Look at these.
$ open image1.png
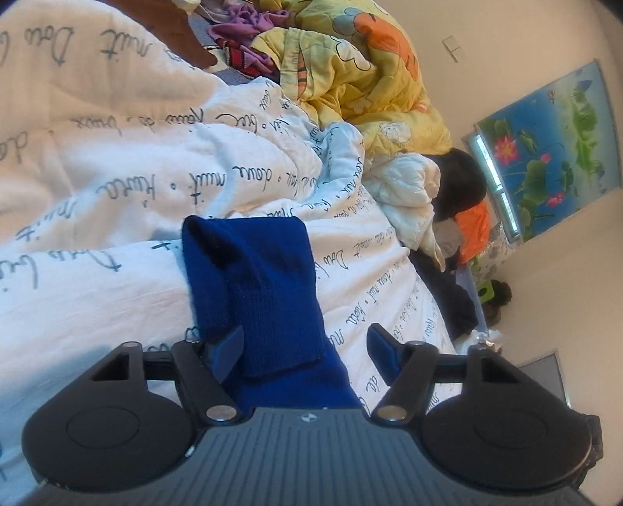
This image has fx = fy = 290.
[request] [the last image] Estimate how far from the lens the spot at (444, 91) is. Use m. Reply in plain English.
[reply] The depth is 1.51 metres.
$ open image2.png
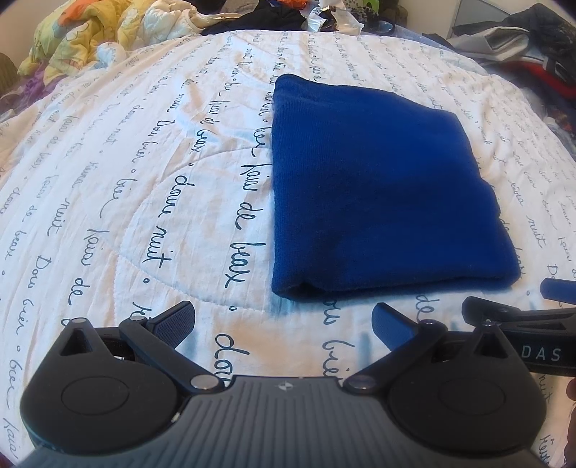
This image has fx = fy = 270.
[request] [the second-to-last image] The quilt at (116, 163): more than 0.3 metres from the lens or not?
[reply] no
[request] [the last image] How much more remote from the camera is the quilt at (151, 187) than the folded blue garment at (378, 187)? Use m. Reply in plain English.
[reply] by 0.04 metres
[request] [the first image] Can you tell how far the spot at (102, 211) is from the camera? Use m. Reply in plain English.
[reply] About 0.13 metres.
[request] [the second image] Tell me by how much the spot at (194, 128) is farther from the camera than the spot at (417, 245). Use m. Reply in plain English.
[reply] 0.11 metres more distance.
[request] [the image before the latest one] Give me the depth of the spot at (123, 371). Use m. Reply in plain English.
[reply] About 0.08 metres from the camera.
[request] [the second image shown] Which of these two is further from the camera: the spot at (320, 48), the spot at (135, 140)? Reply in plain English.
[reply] My answer is the spot at (320, 48).
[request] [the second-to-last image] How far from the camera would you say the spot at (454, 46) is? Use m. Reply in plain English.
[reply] 1.27 metres or so.
